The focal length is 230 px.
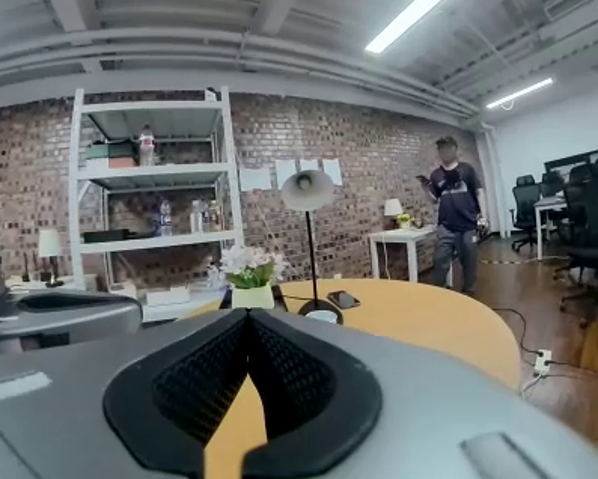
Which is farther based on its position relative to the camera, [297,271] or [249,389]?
[297,271]

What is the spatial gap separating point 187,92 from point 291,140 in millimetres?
1121

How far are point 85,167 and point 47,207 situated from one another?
0.464 meters

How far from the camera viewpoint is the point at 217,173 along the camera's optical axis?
135.8 centimetres

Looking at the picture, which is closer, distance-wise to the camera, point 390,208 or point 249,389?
point 249,389

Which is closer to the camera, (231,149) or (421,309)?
(421,309)

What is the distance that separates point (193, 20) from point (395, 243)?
329.3 cm

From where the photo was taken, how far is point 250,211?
195.1 cm

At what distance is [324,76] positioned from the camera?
6.661 ft

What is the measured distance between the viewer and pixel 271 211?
6.713 ft

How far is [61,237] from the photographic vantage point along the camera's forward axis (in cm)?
119.1

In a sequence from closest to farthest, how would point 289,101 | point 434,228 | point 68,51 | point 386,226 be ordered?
point 68,51
point 289,101
point 434,228
point 386,226

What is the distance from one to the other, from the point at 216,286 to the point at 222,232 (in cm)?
41.4

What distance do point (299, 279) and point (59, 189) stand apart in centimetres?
226.8

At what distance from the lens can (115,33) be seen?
85.4 centimetres

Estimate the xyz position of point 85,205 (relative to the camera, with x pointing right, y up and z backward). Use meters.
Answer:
(-1.648, 0.201, -1.269)

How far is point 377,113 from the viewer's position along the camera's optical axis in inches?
107.06

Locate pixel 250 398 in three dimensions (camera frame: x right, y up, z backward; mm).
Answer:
(-82, -323, -418)

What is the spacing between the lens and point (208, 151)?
5.675ft

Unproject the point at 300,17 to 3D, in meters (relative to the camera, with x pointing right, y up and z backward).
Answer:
(0.128, 2.085, -1.564)

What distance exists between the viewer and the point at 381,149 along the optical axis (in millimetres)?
2730

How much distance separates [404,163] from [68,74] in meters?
4.026

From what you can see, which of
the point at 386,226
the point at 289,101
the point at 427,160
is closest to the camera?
the point at 289,101
